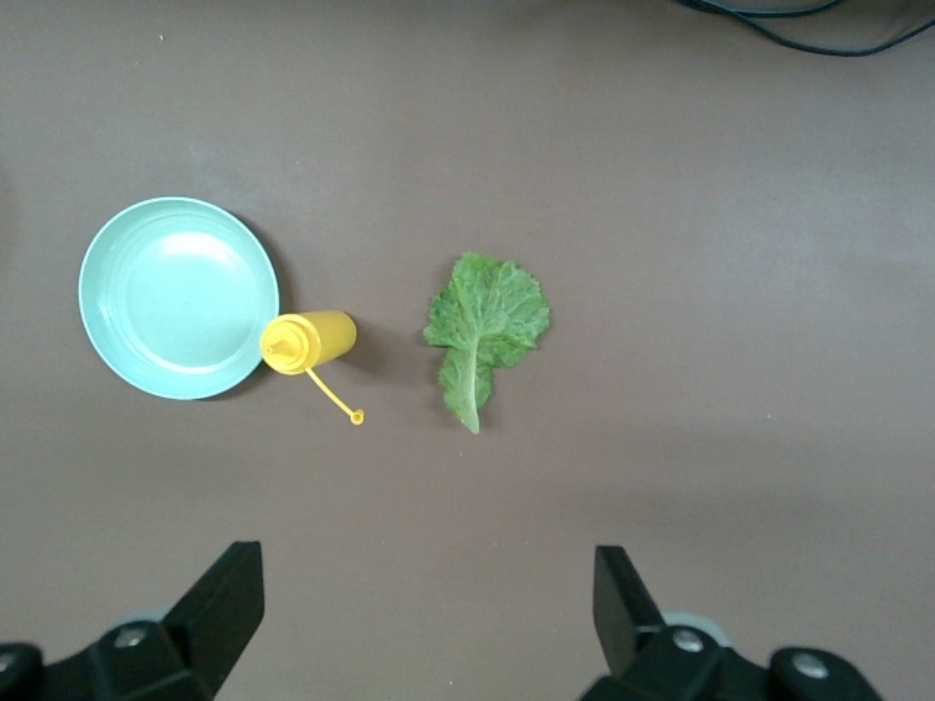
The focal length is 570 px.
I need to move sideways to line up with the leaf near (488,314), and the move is 3.2 centimeters right.
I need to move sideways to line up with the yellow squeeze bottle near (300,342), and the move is 11.5 centimeters left.
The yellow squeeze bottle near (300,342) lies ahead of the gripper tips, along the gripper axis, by 26.9 centimeters.
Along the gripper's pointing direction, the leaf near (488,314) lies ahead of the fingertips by 39.7 centimeters.
